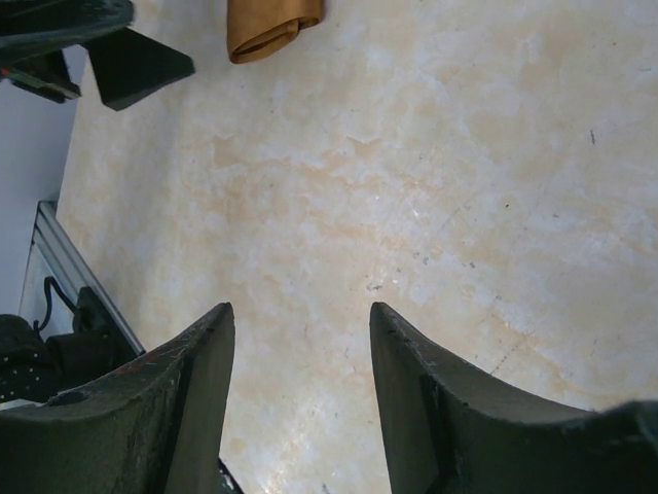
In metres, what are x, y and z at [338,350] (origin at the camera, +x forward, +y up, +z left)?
(0.310, -0.072, -0.007)

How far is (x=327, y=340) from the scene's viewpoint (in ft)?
1.039

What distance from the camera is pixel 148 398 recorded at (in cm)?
7.2

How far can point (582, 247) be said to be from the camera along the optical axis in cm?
21.6

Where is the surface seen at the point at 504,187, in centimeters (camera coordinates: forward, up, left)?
(23.8, 3.1, -9.2)

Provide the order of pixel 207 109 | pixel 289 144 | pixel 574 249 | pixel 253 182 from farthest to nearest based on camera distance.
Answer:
pixel 207 109 → pixel 253 182 → pixel 289 144 → pixel 574 249

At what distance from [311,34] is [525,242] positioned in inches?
8.22

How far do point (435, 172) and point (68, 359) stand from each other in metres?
0.427

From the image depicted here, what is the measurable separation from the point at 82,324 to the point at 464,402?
1.931 feet

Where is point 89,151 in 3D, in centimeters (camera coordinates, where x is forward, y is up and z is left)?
(56.1, 12.3, 30.9)

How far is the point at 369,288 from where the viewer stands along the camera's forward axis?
0.961 ft

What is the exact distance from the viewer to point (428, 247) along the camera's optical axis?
26.6 cm

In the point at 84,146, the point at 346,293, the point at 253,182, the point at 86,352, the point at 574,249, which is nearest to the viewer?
the point at 574,249

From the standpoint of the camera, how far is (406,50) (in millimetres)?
272

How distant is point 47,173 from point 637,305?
2.433ft

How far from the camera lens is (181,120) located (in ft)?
1.402

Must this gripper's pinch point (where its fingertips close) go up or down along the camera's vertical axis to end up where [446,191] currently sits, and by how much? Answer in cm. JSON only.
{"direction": "up", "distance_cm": 5.3}

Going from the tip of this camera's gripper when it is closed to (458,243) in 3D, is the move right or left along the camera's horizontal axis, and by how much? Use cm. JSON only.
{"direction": "right", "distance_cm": 8.2}

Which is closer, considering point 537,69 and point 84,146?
point 537,69

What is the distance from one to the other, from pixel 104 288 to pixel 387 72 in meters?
0.440

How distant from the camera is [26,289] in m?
0.719

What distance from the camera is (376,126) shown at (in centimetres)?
28.7

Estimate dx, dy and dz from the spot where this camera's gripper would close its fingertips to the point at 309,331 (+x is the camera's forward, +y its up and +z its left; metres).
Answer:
(0.178, -0.041, 0.005)

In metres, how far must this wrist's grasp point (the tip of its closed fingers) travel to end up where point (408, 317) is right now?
0.140

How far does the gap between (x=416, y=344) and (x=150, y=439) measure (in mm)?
62

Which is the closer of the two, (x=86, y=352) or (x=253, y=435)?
(x=253, y=435)

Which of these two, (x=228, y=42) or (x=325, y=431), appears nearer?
(x=325, y=431)
